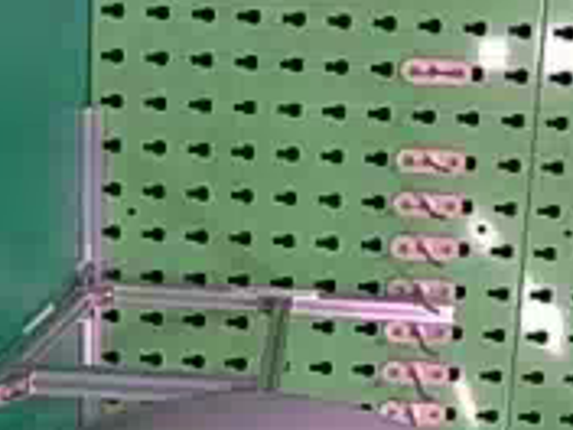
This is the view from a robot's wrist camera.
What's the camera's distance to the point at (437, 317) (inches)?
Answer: approx. 31.2 inches
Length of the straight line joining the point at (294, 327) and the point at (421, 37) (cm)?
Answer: approx. 36.1 centimeters
